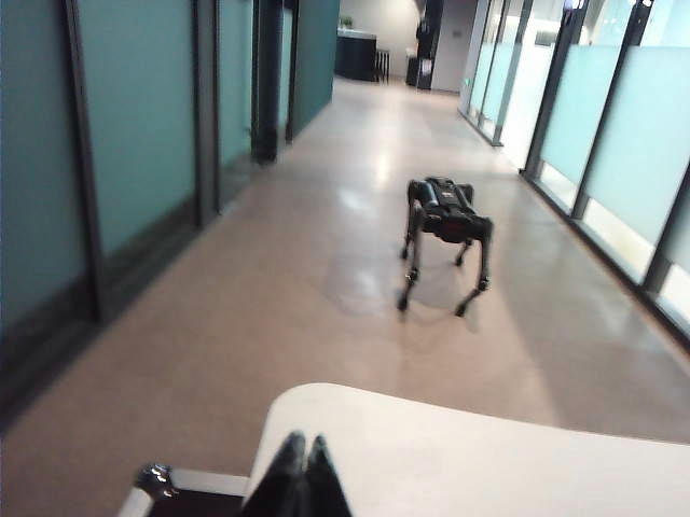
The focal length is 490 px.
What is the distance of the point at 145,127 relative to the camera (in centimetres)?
183.4

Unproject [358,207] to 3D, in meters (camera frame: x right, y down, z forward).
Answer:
(0.028, -0.350, 3.244)

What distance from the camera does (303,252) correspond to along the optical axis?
2502 millimetres

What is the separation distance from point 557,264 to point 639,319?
0.577 meters

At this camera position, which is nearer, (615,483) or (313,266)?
(615,483)

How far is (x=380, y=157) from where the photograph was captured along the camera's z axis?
463.2cm

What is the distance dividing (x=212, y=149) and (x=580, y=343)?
1982 millimetres

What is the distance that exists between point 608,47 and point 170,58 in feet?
8.837

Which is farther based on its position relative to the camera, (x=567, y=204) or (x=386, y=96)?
(x=386, y=96)

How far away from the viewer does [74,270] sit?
59.49 inches

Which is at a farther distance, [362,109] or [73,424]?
[362,109]

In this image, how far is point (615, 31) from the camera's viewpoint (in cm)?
309.5

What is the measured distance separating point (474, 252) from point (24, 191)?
7.031ft

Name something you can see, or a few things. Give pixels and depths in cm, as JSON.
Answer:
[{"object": "white table", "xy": [474, 462], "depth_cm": 38.6}, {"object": "robot dog", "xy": [444, 233], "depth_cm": 193.2}]

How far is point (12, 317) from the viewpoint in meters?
1.274

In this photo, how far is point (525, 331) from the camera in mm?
2040

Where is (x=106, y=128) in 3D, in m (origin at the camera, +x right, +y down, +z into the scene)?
(-0.800, -0.424, 1.588)

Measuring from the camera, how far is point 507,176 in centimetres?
450.5
